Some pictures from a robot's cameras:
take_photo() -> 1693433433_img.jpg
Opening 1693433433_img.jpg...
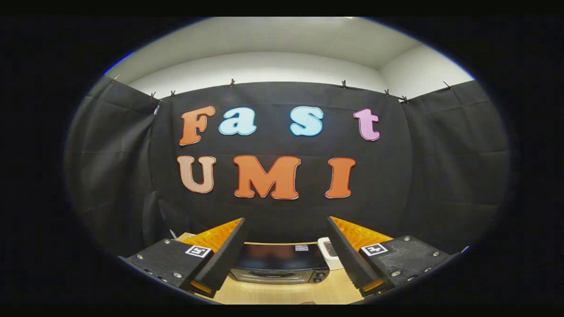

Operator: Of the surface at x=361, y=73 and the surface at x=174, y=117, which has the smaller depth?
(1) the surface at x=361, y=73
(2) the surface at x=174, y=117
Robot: (2) the surface at x=174, y=117
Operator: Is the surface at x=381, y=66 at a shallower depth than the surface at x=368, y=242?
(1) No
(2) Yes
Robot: (1) No
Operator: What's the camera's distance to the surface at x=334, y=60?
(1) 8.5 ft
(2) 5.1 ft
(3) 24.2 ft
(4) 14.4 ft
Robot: (2) 5.1 ft
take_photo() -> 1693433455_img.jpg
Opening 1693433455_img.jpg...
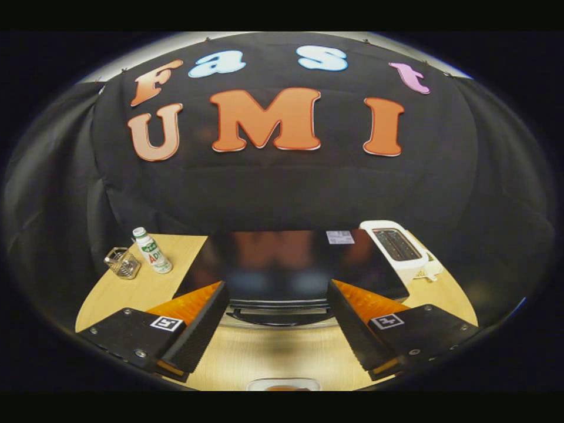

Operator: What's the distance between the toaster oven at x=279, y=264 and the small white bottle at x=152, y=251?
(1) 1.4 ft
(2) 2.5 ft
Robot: (1) 1.4 ft
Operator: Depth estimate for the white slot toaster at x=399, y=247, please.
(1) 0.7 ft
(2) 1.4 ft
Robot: (2) 1.4 ft
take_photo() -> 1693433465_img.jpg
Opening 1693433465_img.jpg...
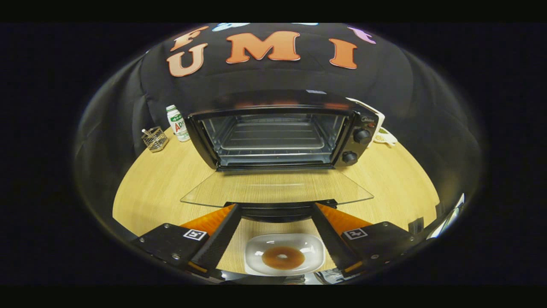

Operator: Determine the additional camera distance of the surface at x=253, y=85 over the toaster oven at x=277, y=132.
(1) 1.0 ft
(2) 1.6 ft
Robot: (1) 1.0 ft
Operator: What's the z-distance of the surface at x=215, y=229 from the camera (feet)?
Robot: 0.3 ft
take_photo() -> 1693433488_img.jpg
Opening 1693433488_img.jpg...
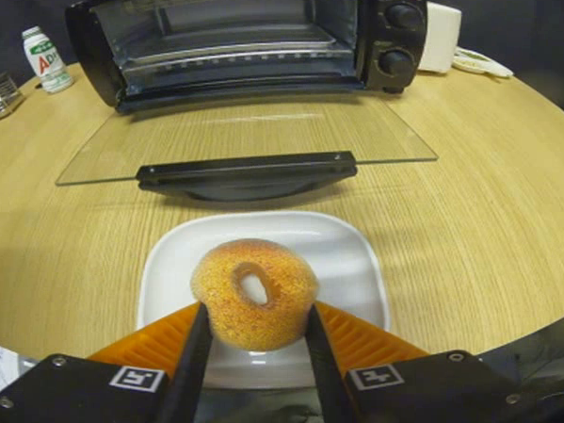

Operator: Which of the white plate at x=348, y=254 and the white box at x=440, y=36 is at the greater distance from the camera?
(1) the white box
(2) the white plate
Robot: (1) the white box
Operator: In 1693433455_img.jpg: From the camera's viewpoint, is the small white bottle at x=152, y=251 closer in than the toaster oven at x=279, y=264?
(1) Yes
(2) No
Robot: (2) No
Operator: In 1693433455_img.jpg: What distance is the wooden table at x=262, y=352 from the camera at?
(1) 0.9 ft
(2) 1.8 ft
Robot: (1) 0.9 ft
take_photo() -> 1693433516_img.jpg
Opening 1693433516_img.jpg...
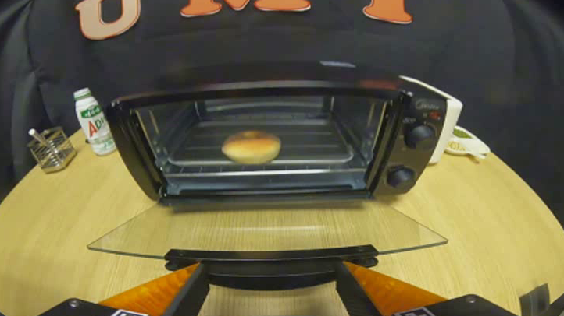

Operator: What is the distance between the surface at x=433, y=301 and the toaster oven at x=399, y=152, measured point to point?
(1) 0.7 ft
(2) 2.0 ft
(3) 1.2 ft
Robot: (1) 0.7 ft
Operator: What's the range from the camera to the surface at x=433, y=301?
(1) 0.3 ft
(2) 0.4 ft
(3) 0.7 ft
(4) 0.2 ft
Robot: (1) 0.3 ft
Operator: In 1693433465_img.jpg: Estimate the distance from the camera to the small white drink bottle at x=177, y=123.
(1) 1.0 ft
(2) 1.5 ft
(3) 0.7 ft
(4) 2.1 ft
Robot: (2) 1.5 ft
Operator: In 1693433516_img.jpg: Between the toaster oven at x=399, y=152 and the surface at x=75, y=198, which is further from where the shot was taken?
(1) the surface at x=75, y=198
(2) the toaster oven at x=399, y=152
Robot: (1) the surface at x=75, y=198
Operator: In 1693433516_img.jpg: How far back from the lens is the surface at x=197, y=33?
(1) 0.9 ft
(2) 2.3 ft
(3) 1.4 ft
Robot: (2) 2.3 ft
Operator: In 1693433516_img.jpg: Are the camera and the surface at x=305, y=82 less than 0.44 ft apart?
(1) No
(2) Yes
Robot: (1) No
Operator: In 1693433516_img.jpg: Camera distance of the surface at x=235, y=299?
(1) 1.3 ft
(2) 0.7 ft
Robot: (2) 0.7 ft
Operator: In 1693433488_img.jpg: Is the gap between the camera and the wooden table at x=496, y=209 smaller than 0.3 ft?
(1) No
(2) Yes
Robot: (1) No
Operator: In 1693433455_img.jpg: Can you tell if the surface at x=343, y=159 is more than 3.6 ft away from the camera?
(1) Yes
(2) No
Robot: (2) No
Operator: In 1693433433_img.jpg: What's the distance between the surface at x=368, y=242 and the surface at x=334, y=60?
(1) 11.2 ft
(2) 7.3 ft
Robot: (2) 7.3 ft
